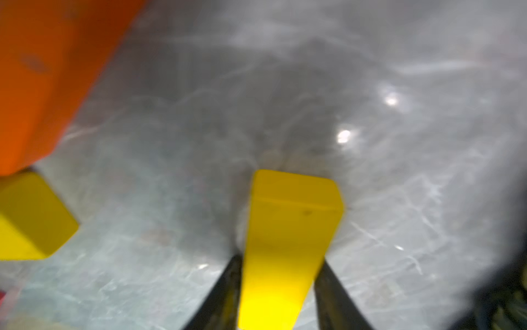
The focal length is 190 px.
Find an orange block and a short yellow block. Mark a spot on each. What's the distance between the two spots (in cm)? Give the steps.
Orange block: pixel (59, 37), depth ≈ 4.9 cm
Short yellow block: pixel (297, 206), depth ≈ 6.0 cm
Gap in the image plane ≈ 7.8 cm
Depth gap = 6.0 - 4.9 = 1.1 cm
Total distance = √(gap in the image plane² + depth gap²) = √(7.8² + 1.1²) = 7.9 cm
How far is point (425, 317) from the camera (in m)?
0.12
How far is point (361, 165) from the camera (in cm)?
6.8
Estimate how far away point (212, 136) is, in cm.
6.3
